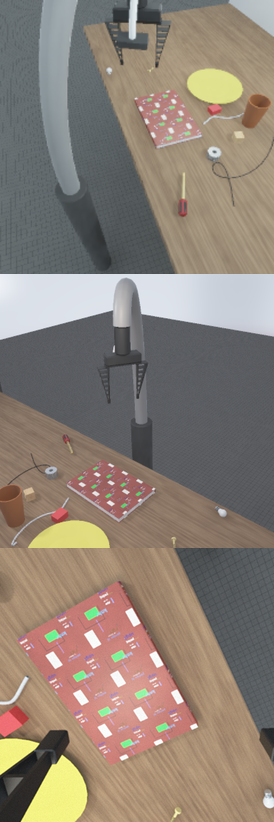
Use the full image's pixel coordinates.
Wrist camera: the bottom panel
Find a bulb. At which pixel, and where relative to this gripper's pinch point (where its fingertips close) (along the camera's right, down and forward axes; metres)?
(268, 799), offset (0.221, 0.183, 0.308)

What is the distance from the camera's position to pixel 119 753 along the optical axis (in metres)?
0.42

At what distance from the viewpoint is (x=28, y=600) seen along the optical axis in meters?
0.36

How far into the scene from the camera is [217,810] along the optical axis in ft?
1.51

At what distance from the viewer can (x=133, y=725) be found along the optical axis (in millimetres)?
396

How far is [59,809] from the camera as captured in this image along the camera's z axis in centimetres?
49.4

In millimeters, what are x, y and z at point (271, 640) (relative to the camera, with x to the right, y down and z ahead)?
(616, -207, 1072)

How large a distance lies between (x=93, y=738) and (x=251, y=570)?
968mm

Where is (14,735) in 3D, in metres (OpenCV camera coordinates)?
(-0.199, 0.083, 0.451)

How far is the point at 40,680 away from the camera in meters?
0.41

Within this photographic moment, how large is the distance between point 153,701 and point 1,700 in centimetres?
23.9

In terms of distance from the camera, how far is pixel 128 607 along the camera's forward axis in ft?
1.08

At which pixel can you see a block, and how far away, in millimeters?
[10,721], 416 millimeters

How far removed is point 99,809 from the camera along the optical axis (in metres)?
0.49

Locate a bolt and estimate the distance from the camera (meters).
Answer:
(177, 811), 0.459 meters

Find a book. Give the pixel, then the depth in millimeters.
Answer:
(110, 675), 370 millimeters

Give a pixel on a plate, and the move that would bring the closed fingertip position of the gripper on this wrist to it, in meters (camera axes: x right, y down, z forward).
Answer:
[53, 792], offset (-0.161, 0.173, 0.375)
